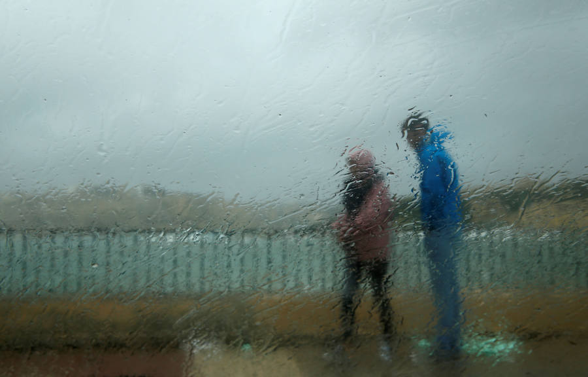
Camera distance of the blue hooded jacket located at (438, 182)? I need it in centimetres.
It's roughly 419.1 centimetres from the lens.
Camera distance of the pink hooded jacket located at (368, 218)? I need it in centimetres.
It's roughly 415.1 centimetres from the lens.
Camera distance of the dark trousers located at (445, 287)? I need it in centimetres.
It's roughly 419.9 centimetres from the lens.
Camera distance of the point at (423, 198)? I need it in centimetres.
It's roughly 417.7 centimetres from the lens.
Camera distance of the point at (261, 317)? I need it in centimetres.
It's roughly 414.9 centimetres from the lens.
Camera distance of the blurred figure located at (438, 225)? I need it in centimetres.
It's roughly 417.1 centimetres from the lens.
